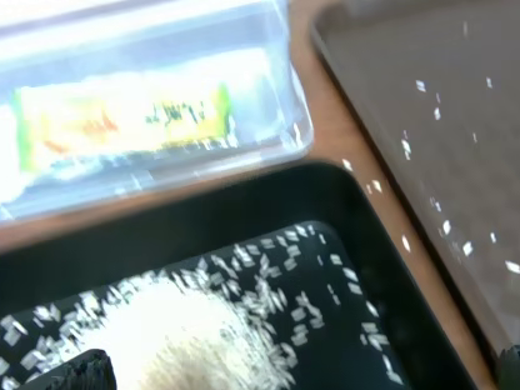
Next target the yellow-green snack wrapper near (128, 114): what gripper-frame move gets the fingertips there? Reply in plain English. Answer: Go 112 millimetres to the left, 23 millimetres up and 192 millimetres forward.
